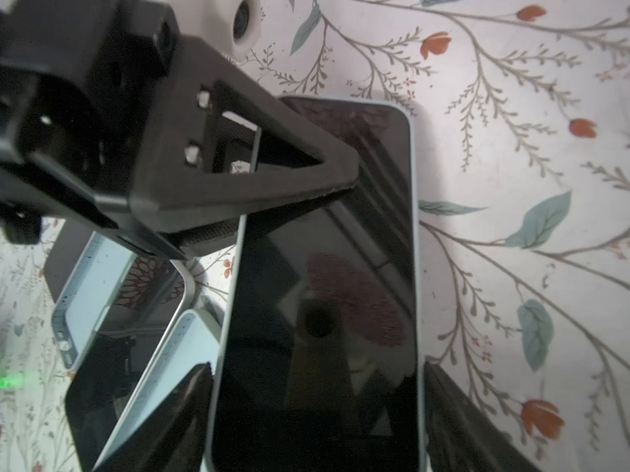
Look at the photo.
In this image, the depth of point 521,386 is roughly 9.7 cm.
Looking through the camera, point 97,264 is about 25.0 cm away.
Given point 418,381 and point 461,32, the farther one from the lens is point 461,32.
